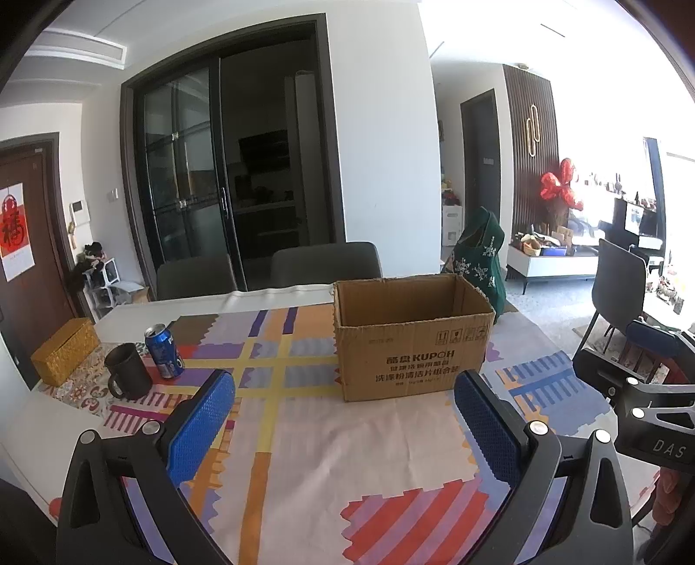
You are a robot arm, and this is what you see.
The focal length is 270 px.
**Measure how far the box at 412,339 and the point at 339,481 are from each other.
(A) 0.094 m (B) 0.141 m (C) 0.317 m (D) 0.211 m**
(D) 0.211 m

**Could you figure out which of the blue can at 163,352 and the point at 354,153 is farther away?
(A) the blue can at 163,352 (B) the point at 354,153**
(B) the point at 354,153

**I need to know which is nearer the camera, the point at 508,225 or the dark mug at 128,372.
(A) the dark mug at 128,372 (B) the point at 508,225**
(A) the dark mug at 128,372

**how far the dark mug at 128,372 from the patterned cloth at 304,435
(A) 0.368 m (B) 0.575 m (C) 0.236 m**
(A) 0.368 m

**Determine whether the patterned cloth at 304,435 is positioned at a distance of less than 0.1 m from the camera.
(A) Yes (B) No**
(B) No

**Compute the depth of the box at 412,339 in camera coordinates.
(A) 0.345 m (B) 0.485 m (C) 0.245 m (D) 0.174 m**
(A) 0.345 m

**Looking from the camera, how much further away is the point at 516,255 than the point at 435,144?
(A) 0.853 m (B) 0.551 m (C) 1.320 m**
(A) 0.853 m

